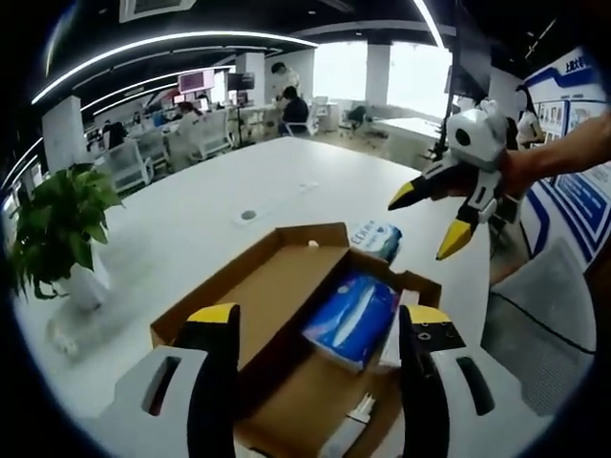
**Question:** What's the range from the camera to point (279, 168)? A rough figure will do.
**Answer:** 762 millimeters, roughly.

**Question:** please estimate depth for point (331, 385)
A rough figure will do.
**Answer:** Somewhere near 196 millimeters.

**Question:** What is the direct line distance between point (306, 94) and point (355, 77)? A rough figure will do.
**Answer:** Estimated: 1630 millimeters.

**Question:** Taking point (342, 286) as the closer one, how much farther is point (252, 265)? A rough figure will do.
**Answer:** Close to 63 millimeters.

